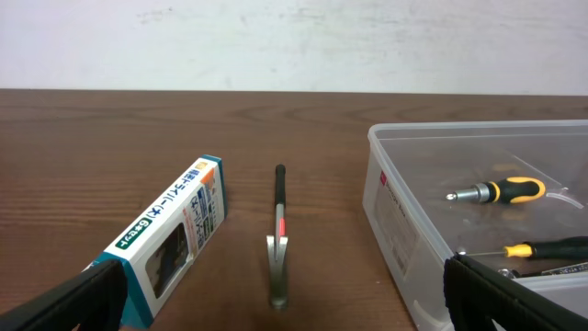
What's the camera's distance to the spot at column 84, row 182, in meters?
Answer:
0.362
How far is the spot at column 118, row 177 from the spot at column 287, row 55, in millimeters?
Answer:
359
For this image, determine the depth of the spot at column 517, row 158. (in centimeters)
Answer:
35.9
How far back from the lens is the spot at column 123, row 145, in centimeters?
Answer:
43.0
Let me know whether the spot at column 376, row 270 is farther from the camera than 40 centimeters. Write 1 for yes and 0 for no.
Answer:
0
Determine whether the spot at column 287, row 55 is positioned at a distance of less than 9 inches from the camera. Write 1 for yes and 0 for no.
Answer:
0
